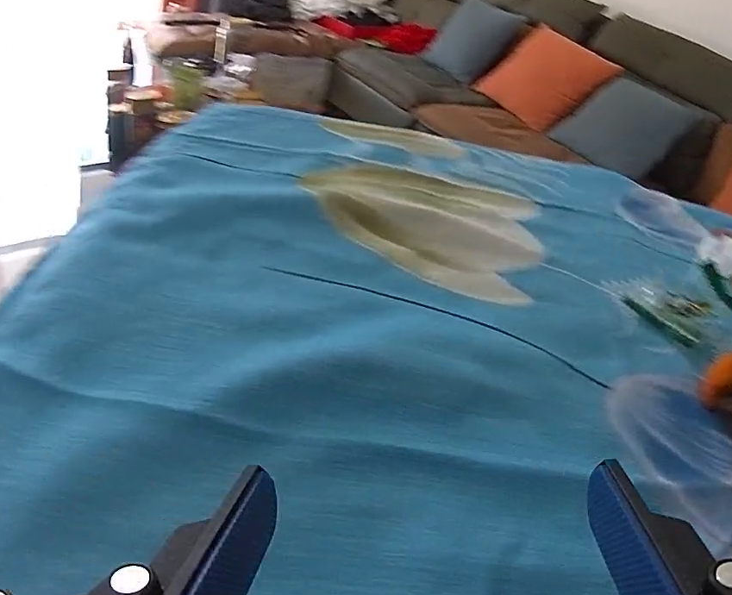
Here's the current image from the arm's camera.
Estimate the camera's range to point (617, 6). 180.3cm
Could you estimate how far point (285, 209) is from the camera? 28.9cm
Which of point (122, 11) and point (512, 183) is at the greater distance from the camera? point (122, 11)
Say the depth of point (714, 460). 19.0cm
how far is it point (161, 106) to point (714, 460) 110.2cm
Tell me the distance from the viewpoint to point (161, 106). 99.9cm
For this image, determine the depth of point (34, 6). 261.8cm
